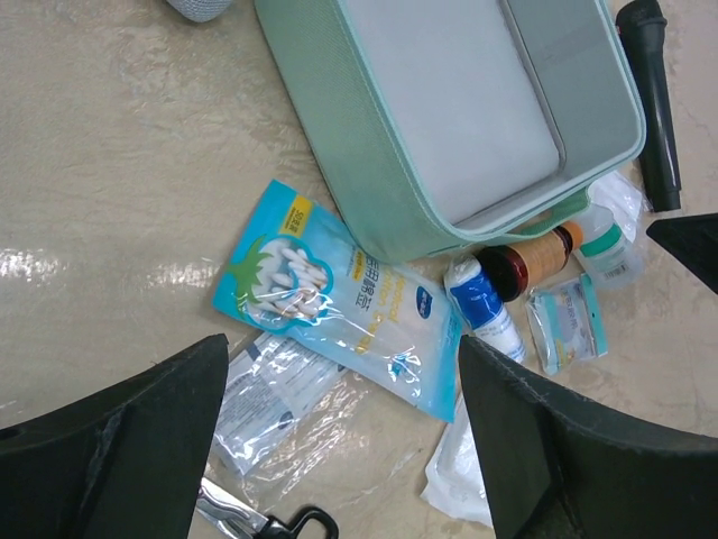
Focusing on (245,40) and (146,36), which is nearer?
(146,36)

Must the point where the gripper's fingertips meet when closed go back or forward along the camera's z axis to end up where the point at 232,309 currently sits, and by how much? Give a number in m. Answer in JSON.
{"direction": "forward", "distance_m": 0.087}

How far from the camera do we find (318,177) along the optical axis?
0.964ft

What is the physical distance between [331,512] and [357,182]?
0.668ft

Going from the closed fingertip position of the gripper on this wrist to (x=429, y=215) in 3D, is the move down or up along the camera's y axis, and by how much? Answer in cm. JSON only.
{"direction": "up", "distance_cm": 5.5}

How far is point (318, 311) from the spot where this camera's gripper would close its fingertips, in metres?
0.112

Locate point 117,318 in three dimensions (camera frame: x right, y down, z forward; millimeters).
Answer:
(-130, 24, 226)

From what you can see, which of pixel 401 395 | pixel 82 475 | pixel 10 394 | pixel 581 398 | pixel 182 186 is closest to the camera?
pixel 82 475

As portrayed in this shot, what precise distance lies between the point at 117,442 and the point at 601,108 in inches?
16.43

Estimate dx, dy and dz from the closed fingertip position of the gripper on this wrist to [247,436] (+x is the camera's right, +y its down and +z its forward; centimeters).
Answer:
(-5.7, 6.5, 9.0)

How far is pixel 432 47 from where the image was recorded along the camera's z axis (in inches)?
13.82

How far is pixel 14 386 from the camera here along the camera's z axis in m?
0.202

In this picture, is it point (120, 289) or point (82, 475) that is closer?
point (82, 475)

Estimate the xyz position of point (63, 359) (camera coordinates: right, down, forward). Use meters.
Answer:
(-0.149, 0.043, 0.212)

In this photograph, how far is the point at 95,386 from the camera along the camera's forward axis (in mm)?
217

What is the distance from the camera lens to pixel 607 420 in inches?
3.11

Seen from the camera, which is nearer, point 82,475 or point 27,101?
point 82,475

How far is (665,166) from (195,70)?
0.477 m

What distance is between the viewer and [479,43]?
1.244 ft

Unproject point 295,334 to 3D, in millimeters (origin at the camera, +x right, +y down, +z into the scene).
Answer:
(-40, 35, 249)

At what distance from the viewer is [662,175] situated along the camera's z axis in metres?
0.473

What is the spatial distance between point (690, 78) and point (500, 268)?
1.650 ft

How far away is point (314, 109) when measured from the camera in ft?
0.887

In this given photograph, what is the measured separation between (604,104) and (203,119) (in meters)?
0.321

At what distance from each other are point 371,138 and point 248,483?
20.5 cm

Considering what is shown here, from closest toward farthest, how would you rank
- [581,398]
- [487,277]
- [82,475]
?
[82,475]
[581,398]
[487,277]

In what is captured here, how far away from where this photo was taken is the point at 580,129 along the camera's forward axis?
1.282ft
